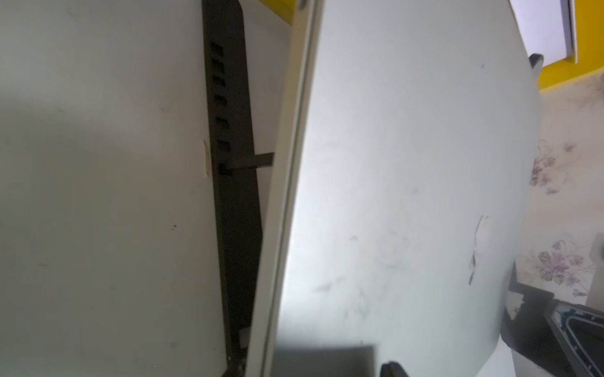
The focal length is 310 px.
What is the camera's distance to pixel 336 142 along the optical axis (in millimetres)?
68

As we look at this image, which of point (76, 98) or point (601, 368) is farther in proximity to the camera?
point (601, 368)

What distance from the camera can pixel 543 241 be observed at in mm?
668

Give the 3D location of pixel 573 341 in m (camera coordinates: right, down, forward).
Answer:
(0.209, 0.111, 0.221)

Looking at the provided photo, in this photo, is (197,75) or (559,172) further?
(559,172)

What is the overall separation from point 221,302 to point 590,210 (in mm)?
803

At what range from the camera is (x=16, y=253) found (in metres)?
0.12

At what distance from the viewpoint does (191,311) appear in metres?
0.15

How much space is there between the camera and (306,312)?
0.231ft

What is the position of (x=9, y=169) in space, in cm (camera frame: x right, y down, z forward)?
(-10.9, -0.6, 12.0)

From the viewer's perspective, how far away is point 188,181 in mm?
171

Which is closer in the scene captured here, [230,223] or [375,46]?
[375,46]

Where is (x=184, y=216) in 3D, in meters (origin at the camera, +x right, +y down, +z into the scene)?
(-0.061, 0.014, 0.164)

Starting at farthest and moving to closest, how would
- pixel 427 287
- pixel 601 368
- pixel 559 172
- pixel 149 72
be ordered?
pixel 559 172
pixel 601 368
pixel 149 72
pixel 427 287

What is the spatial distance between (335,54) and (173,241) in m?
0.13

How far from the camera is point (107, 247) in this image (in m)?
0.14

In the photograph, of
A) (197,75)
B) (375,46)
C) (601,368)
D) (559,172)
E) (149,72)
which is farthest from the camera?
(559,172)

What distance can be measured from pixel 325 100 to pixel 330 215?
0.94 inches

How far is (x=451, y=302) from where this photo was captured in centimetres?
15.0

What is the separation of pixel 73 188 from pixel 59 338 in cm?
5.5

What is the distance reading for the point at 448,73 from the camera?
106 millimetres

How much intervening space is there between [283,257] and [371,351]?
54 mm

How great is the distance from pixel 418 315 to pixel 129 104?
162mm
